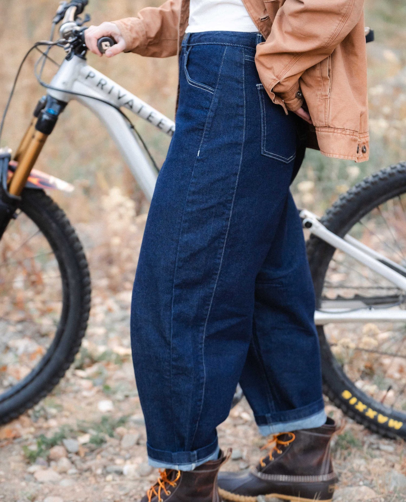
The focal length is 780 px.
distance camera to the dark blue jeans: 1.66 meters
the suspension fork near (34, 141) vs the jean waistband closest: The jean waistband
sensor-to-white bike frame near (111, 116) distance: 2.01 meters
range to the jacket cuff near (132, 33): 1.85 meters
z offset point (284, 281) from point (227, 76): 0.29 meters
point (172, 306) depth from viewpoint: 1.66 meters
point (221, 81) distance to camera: 1.58 meters
